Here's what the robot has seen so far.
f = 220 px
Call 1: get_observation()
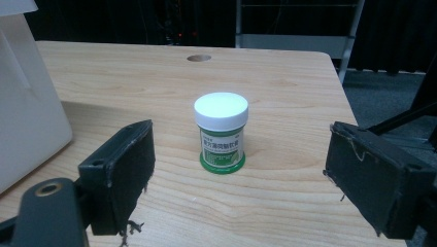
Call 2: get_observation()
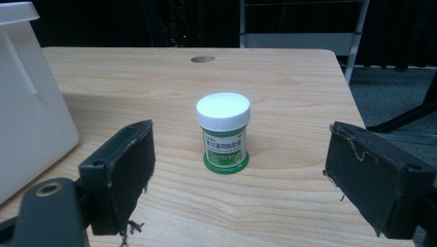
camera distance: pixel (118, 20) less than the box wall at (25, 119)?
no

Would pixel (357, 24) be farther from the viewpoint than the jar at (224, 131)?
yes

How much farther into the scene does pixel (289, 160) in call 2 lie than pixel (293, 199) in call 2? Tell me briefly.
The gap is 3.4 cm.

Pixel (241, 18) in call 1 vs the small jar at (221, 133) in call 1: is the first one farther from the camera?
yes

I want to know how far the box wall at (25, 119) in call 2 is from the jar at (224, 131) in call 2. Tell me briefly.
Straight line: 15.3 cm.

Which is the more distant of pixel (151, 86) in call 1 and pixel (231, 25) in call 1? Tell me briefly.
It's pixel (231, 25) in call 1.

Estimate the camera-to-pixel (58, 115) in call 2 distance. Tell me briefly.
19.7 cm, roughly.

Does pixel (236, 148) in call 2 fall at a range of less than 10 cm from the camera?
no

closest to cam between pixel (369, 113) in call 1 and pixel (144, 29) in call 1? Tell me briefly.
Pixel (369, 113) in call 1 is closer.

